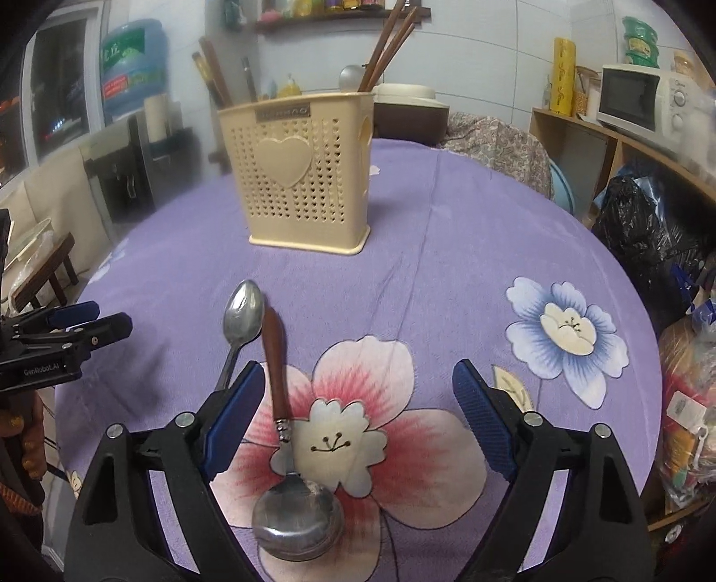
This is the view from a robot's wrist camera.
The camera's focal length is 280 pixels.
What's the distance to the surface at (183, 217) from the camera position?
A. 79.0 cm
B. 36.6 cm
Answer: B
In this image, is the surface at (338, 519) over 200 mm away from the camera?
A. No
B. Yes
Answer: A
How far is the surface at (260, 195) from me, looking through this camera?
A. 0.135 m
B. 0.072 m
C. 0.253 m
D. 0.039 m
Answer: C
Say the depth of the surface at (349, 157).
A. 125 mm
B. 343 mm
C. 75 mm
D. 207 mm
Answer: D
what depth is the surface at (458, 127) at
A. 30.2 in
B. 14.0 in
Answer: A
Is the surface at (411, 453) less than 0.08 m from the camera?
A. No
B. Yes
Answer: A
